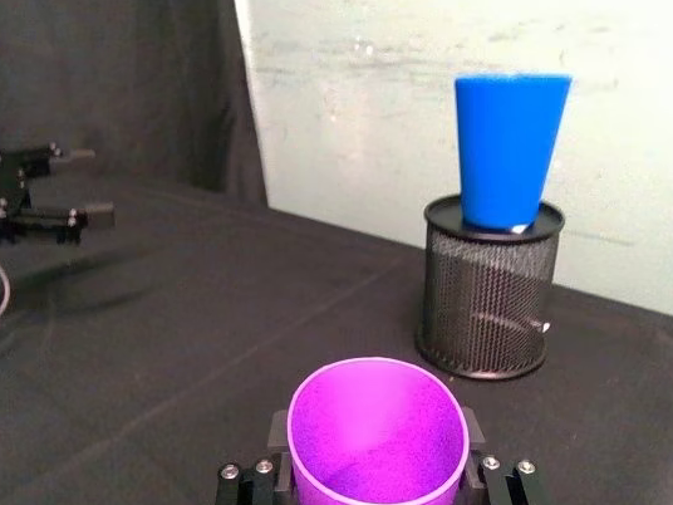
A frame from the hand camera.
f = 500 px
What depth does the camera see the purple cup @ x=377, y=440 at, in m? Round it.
0.17 metres
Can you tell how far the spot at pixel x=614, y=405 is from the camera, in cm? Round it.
28 centimetres
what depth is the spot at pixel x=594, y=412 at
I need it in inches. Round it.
11 inches
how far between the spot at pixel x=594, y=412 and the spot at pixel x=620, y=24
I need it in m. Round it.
0.48 metres
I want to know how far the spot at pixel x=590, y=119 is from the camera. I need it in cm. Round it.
61 centimetres
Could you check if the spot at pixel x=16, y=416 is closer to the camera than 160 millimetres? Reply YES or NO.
NO
